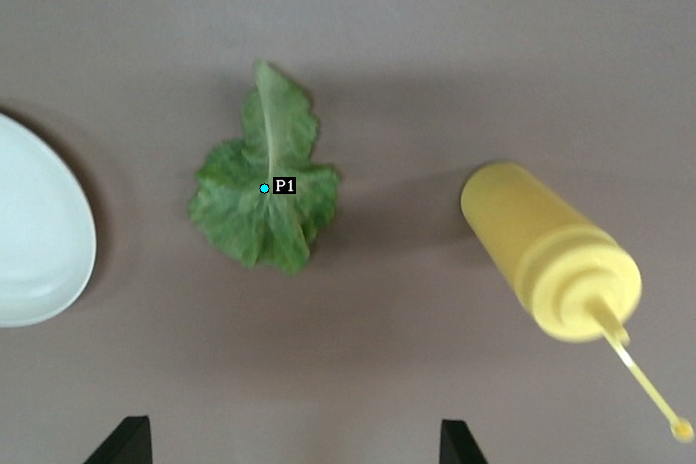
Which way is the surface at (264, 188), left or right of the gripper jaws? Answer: left
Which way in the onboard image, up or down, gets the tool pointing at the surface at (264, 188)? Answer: up
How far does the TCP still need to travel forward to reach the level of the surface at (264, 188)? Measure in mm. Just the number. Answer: 246
